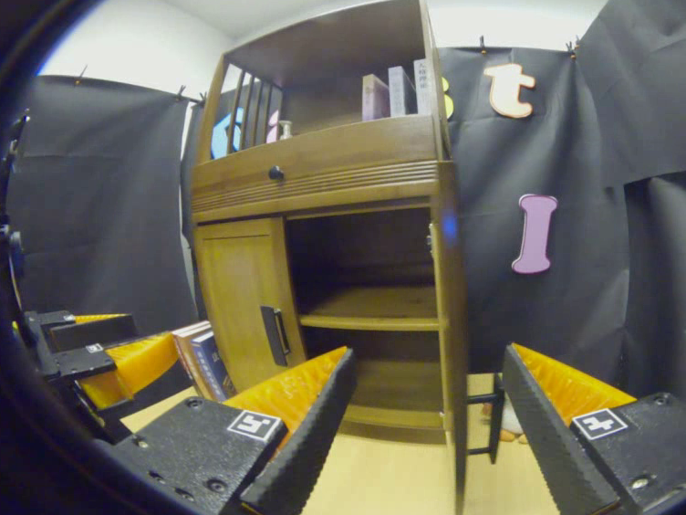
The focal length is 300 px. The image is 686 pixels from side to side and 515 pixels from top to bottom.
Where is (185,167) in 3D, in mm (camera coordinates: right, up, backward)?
(-861, 487, -1294)

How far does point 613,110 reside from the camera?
0.499 metres

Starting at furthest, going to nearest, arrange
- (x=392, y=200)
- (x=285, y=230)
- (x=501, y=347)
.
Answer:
1. (x=501, y=347)
2. (x=285, y=230)
3. (x=392, y=200)

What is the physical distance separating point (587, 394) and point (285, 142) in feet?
1.870

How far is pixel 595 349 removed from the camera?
720 mm

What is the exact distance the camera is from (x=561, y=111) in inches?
27.36

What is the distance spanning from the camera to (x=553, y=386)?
0.085 metres

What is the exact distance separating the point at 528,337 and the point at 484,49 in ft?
4.274

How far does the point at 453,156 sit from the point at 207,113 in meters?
0.788

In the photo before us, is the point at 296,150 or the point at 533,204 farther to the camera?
the point at 533,204

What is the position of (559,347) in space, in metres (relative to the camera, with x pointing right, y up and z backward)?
(0.769, -0.409, -0.808)

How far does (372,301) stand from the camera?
60.1 cm

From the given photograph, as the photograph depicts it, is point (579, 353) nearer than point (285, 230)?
No

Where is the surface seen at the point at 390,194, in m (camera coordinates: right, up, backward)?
(0.070, 0.107, -0.425)

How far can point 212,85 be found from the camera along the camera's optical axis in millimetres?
604

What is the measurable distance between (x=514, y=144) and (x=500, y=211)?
0.279m

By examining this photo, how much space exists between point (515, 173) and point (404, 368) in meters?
0.792

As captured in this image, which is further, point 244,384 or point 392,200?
point 244,384

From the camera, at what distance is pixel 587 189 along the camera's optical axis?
0.712m

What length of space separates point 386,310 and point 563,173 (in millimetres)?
823

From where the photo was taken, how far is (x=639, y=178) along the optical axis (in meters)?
0.456

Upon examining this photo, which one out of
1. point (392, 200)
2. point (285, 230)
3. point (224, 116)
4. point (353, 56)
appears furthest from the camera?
point (224, 116)

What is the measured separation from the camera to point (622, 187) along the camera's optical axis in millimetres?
629
